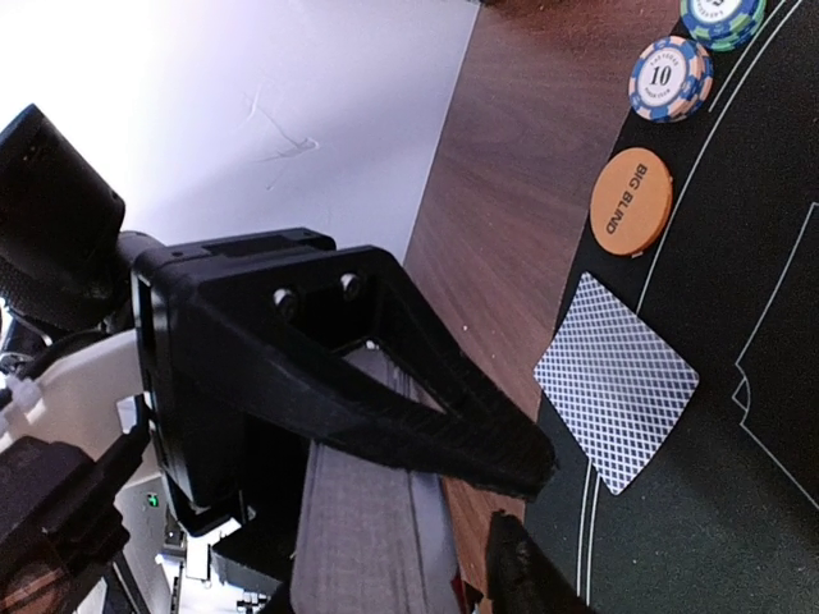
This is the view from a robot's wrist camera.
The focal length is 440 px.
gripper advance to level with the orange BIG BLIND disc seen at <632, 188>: 11 cm
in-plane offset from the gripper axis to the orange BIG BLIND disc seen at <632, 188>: 9 cm to the right / 7 cm up
